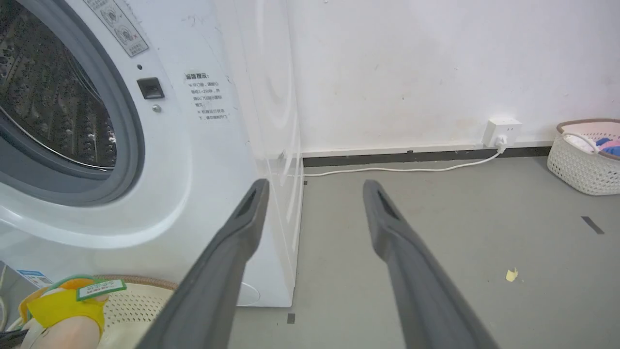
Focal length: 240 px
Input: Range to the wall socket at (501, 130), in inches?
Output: ~30.7 inches
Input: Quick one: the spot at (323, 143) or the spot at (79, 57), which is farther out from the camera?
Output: The spot at (323, 143)
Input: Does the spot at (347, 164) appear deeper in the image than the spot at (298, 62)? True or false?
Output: True
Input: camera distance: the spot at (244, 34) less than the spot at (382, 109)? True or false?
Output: True
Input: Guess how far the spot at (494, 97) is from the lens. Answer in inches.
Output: ~29.3 inches
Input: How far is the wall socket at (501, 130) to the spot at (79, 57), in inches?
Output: ~40.9 inches
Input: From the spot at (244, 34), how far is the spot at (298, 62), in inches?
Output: ~19.5 inches
